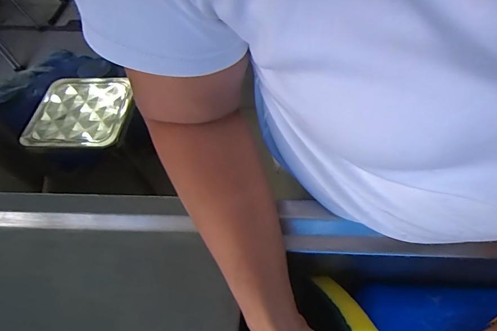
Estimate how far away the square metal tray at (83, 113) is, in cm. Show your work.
Opposite edges: (34, 113), (132, 112)
Physical size ≈ 29.3 cm
Size in the image = √((132 − 34)² + (113 − 112)²) = 98 px
Focal length ≈ 350 px
Depth = focal length × physical size ÷ size in the image = 350 × 29.3 ÷ 98 = 104.6 cm
